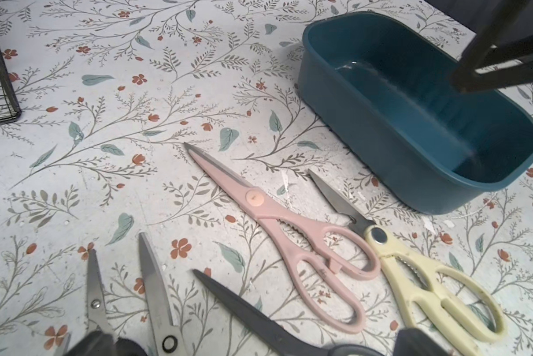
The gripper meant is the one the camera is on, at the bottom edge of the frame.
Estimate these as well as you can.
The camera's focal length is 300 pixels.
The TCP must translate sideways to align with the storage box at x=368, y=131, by 11.1 centimetres to the right.
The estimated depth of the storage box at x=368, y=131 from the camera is 28.1 centimetres.
